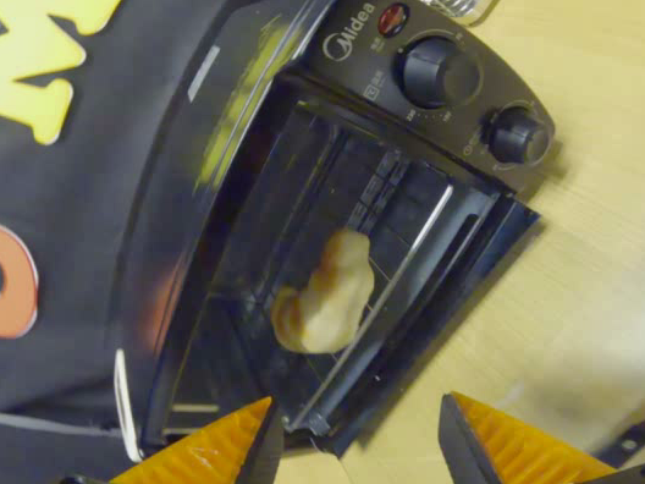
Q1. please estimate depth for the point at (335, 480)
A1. 330 mm.

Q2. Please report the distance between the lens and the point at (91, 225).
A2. 584 mm.

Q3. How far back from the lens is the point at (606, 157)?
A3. 211 mm.

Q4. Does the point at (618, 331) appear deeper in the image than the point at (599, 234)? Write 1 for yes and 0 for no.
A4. 0

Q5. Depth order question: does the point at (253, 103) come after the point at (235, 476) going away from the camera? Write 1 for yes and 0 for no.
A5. 1

